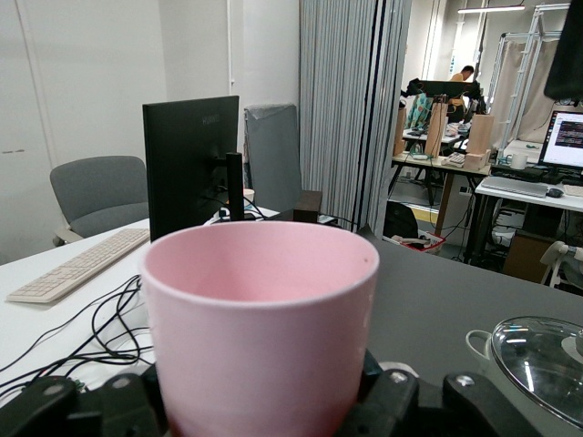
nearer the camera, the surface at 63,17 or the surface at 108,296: The surface at 108,296
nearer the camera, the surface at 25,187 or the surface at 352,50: The surface at 25,187
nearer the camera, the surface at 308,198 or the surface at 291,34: The surface at 308,198
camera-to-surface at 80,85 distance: 2.03 meters
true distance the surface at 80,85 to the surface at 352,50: 1.64 meters
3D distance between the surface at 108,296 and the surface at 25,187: 1.51 meters
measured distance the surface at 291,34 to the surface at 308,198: 1.61 meters
